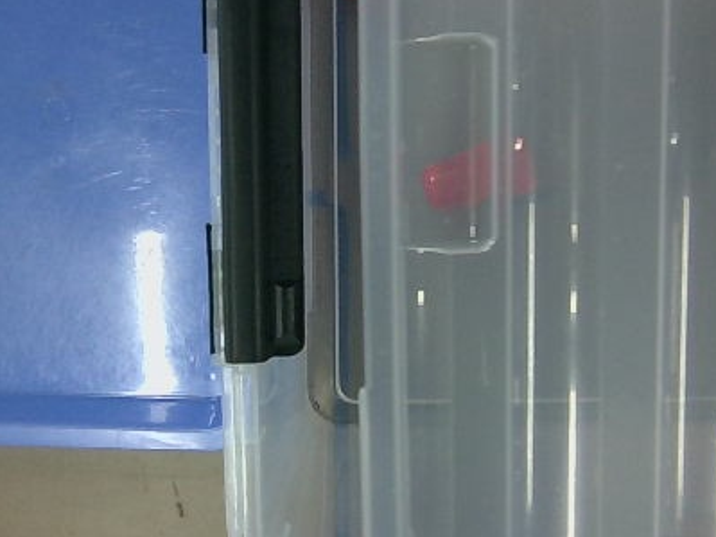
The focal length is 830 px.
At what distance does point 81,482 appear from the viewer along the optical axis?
1.683 ft

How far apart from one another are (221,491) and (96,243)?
0.171 m

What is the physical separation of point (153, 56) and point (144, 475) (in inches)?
9.99

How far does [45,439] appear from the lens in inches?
19.14

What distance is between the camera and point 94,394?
507mm

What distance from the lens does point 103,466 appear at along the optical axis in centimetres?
51.2

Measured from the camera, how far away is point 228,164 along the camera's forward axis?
1.047 ft

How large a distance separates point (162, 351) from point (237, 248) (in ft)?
0.670

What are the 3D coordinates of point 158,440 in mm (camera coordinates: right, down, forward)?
(-117, 101, 487)

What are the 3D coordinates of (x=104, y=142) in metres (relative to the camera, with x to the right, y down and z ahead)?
(-0.150, -0.074, 0.488)

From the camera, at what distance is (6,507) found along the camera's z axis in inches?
20.25

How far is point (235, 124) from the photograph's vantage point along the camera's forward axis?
12.49 inches

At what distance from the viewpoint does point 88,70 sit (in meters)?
0.482

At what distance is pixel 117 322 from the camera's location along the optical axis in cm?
50.1

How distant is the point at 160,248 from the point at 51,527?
188 mm

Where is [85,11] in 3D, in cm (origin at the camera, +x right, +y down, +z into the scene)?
(-15.9, -15.0, 47.8)

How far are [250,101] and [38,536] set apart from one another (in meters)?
0.344

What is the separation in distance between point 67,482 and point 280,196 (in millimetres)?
286
